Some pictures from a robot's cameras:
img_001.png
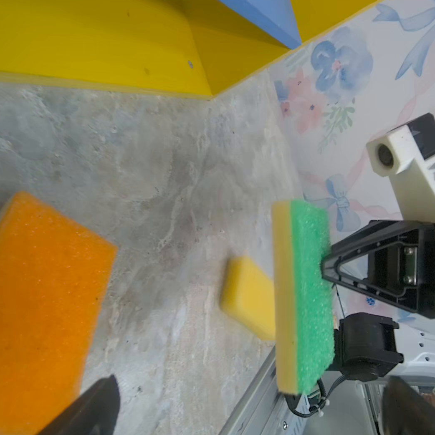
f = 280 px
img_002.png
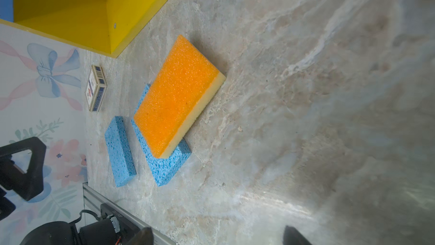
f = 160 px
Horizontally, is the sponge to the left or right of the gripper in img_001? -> right
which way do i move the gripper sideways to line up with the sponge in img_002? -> left
